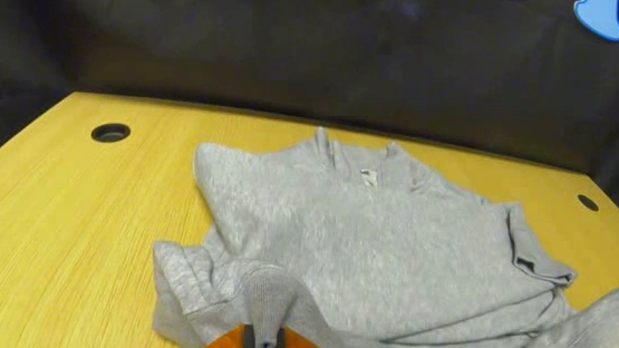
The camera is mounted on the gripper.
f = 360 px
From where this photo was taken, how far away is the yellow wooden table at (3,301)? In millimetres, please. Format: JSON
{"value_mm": 176}
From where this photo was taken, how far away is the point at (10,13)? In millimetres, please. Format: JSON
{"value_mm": 344}
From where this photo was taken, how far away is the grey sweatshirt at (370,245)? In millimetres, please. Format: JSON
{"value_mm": 301}
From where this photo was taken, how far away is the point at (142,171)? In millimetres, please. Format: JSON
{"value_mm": 359}
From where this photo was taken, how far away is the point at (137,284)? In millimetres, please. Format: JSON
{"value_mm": 232}
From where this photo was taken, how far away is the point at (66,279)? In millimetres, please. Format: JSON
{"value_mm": 215}
